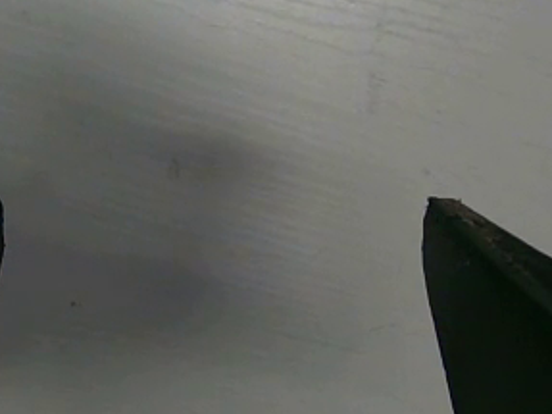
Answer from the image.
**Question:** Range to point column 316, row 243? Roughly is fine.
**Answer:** roughly 0.24 meters

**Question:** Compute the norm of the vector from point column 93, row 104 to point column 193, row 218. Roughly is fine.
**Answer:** roughly 0.05 meters

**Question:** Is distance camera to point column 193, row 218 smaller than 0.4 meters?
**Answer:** yes

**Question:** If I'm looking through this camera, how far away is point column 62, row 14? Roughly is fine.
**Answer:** roughly 0.20 meters

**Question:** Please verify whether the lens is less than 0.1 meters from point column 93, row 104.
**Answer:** no

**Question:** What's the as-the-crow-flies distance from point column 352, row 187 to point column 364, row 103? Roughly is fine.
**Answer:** roughly 0.03 meters

